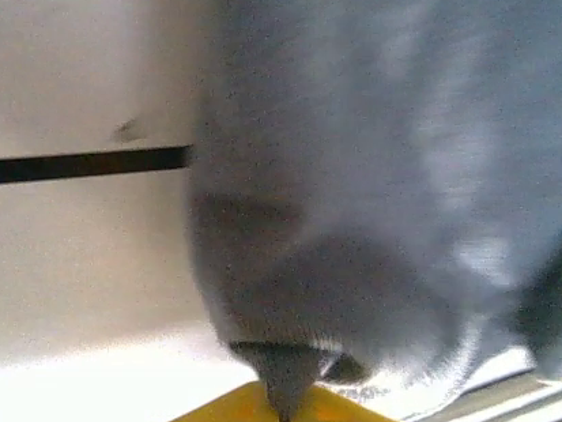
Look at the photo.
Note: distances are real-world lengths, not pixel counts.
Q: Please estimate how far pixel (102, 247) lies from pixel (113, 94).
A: 2.6 centimeters
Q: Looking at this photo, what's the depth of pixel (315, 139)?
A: 8.7 centimeters
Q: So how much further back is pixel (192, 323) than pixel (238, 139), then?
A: 2.2 centimeters
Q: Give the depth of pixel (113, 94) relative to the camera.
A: 7.3 centimeters
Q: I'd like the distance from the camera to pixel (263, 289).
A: 10.0 centimeters
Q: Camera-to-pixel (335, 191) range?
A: 9.4 centimeters
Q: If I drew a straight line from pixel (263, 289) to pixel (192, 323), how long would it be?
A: 1.7 centimeters
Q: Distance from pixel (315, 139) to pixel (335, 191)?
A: 1.1 centimeters
